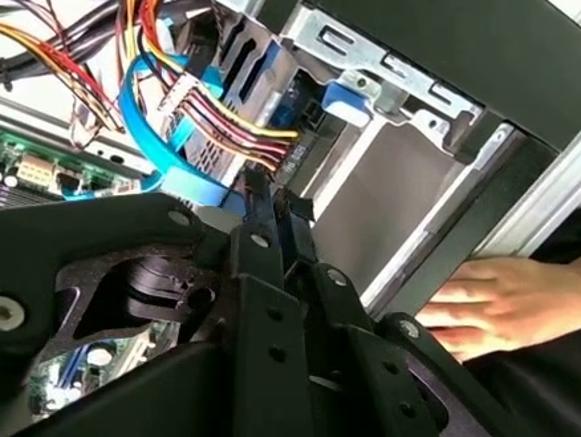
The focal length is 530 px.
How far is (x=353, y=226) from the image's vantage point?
12.02 inches

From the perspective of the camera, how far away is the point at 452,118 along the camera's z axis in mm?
212

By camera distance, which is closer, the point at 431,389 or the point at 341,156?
the point at 431,389

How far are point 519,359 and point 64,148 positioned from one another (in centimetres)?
52.7

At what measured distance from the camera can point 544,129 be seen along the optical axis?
0.208m

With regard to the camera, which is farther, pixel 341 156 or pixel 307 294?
pixel 341 156

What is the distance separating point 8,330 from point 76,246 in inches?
0.92

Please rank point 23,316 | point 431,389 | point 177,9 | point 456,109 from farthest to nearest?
point 177,9
point 456,109
point 431,389
point 23,316

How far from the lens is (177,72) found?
0.577ft

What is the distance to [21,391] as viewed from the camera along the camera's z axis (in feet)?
0.225

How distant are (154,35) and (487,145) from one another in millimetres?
132

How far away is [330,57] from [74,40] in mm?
145

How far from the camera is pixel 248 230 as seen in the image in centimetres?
12.2

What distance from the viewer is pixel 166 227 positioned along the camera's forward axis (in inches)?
4.13

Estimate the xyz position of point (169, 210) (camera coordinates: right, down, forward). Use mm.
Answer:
(-26, -2, 111)

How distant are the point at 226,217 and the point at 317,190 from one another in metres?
0.095

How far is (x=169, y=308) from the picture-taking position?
112 millimetres

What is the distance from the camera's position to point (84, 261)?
8.7 cm

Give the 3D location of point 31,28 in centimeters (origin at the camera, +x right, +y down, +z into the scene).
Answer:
(-14.2, -10.4, 27.9)

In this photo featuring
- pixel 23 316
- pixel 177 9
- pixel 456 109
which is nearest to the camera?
pixel 23 316

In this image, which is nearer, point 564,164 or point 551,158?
point 551,158

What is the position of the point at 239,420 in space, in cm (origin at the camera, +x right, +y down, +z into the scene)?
(-0.7, 2.6, 6.7)

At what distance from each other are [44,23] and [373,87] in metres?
0.184
